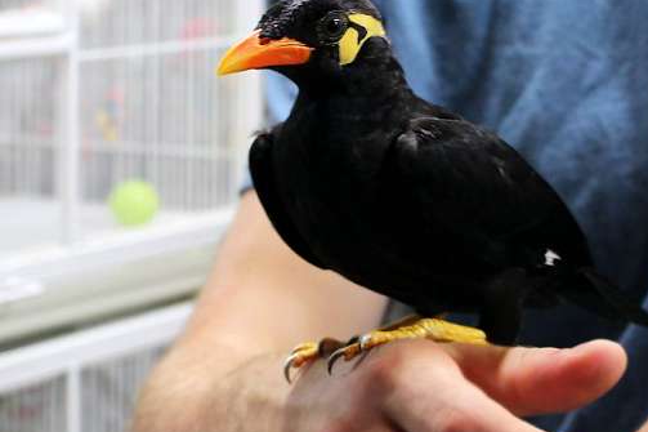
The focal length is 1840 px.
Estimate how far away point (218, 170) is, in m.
2.369
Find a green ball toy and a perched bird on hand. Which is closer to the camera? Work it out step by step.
Green ball toy: at (134, 203), depth ~ 204.8 cm
Perched bird on hand: at (407, 187), depth ~ 72.9 cm
Compare the depths: 72.9 < 204.8
Answer: perched bird on hand
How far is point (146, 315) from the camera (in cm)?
203.2
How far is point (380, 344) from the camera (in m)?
0.759
